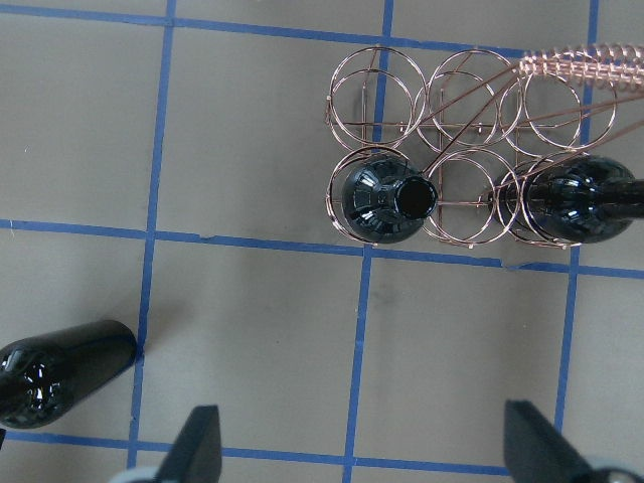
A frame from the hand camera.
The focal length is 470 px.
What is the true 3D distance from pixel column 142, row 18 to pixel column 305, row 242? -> 12.1 inches
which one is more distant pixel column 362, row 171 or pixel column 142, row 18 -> Pixel column 142, row 18
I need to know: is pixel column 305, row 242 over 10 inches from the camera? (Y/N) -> Y
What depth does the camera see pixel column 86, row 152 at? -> 20.3 inches
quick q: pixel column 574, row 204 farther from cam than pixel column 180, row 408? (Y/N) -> N
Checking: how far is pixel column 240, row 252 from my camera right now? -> 20.6 inches
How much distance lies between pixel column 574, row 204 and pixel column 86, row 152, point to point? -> 19.3 inches
